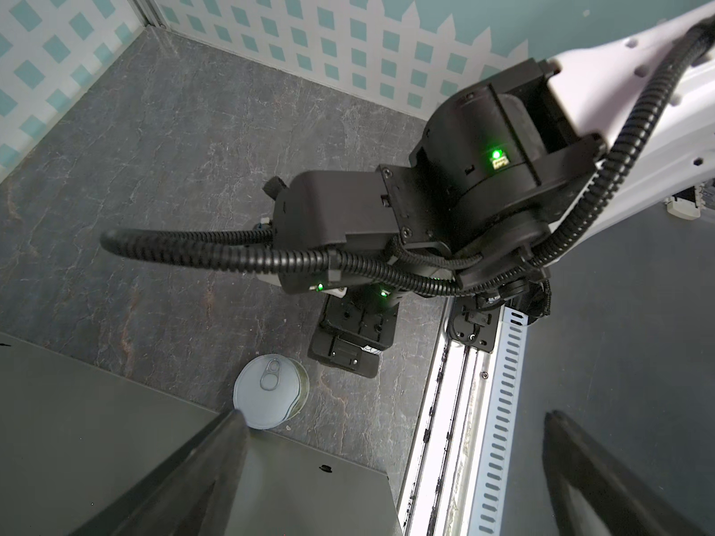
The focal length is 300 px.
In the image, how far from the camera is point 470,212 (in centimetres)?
14.5

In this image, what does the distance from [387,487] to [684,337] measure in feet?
1.686

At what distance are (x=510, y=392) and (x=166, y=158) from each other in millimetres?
647

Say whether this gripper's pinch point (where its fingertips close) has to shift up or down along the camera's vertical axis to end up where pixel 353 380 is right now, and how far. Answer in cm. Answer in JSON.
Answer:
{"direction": "down", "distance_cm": 9.6}

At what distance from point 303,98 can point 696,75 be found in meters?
0.573

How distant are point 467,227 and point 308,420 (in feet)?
1.155

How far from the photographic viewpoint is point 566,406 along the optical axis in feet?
1.320

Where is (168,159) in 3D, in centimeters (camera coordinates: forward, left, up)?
(53.7, 31.1, 17.1)

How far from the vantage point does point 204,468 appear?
3.43 inches

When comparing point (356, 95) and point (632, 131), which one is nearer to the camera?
point (632, 131)

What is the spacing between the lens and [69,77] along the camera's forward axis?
23.15 inches

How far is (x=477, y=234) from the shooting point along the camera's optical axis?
151 mm

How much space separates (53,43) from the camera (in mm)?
553

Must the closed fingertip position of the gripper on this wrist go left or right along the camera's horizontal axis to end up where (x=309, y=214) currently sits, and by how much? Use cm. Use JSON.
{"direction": "left", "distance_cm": 3.1}

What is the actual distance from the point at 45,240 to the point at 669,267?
0.996 m

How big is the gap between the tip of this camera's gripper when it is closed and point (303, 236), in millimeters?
85

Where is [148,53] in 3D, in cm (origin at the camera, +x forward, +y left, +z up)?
(61.3, 39.7, 38.7)

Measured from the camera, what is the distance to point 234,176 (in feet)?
1.728

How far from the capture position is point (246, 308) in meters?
0.457

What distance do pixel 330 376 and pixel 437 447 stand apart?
0.168 meters

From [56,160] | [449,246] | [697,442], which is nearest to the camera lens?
[449,246]

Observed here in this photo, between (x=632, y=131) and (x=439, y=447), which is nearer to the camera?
(x=632, y=131)

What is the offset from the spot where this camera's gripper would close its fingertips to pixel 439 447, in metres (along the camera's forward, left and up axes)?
(0.300, -0.102, -0.175)

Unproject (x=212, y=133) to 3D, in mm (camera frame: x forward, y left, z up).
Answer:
(554, 251, 223)

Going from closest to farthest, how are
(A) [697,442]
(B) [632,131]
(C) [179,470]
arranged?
(C) [179,470] → (B) [632,131] → (A) [697,442]

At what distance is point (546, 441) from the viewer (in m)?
0.084
